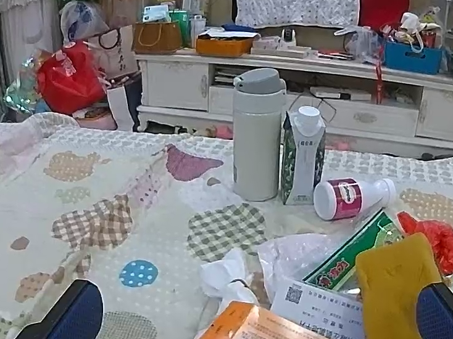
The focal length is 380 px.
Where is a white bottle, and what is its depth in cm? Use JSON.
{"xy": [259, 90], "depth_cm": 45.8}
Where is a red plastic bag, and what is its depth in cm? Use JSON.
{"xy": [71, 85], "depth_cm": 194.1}
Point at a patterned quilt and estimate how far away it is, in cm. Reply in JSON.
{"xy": [54, 201], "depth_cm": 48.8}
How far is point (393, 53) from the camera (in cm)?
170.6
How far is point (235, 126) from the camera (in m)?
0.490
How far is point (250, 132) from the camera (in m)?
0.482
